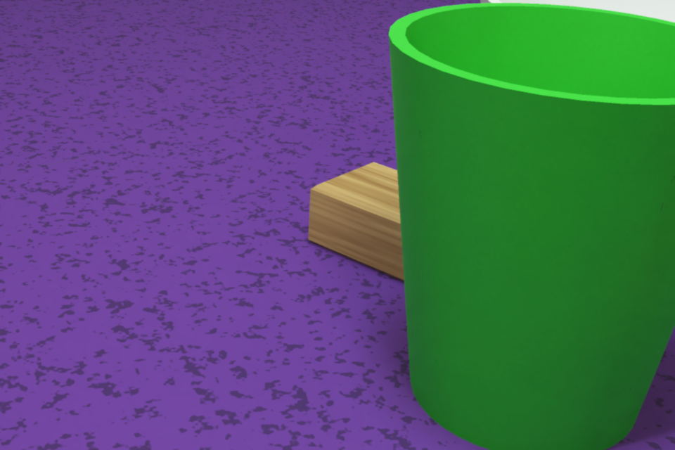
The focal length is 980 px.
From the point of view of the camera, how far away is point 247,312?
23.5cm

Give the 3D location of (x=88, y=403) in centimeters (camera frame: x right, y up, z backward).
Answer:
(-5.1, -3.6, -19.9)

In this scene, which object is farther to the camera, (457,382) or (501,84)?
(457,382)

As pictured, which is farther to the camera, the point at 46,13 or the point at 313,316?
the point at 46,13

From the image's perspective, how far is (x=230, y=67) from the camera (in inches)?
16.61

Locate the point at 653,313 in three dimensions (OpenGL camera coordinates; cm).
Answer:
(5.7, -1.6, -17.6)

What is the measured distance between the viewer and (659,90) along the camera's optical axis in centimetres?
20.3

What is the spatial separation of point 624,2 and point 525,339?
22.1 centimetres

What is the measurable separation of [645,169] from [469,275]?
36 millimetres

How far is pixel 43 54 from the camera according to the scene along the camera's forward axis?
1.392 feet

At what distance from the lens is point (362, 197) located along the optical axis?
0.26 m

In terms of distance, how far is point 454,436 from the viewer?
0.642ft

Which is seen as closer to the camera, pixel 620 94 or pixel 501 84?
pixel 501 84

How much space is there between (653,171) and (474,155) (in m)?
0.03

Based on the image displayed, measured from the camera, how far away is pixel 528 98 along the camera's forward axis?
0.500 ft

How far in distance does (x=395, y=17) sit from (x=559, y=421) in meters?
0.37

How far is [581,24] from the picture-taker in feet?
0.69
